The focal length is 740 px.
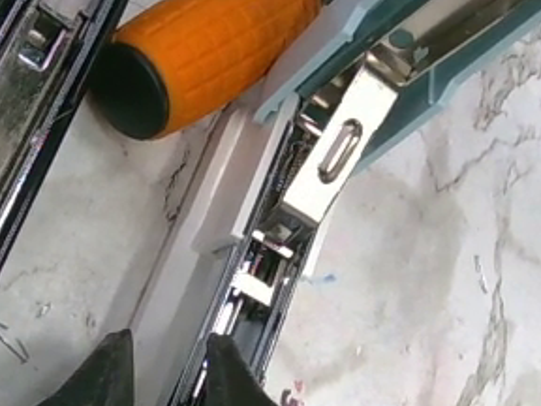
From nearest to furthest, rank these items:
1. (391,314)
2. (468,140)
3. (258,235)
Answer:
(258,235)
(391,314)
(468,140)

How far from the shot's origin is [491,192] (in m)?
0.256

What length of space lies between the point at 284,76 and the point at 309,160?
0.073ft

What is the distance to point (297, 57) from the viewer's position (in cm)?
16.3

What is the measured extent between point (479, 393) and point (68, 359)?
5.50 inches

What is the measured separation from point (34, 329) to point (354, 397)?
9.4 centimetres

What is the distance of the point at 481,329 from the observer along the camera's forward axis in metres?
0.242

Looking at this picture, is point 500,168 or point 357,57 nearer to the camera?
point 357,57

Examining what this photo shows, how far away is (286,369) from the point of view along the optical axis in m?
0.191

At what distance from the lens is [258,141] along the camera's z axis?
164mm

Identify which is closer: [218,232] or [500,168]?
[218,232]

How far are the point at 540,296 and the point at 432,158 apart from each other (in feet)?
0.223

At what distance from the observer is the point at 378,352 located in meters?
0.212

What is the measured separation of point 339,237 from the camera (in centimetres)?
21.0

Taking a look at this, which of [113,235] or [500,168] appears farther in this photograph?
[500,168]

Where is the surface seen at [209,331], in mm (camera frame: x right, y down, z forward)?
(-12, 25, 143)

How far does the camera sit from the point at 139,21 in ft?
0.507

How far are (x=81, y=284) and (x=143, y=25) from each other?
5.7 cm

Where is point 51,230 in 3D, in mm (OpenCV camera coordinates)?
(-48, 6, 157)

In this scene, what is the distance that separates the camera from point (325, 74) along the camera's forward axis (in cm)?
16.0

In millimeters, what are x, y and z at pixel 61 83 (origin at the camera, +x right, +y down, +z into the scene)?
(-39, -22, 136)

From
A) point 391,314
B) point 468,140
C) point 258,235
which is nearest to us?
point 258,235

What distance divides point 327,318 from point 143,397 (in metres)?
0.071
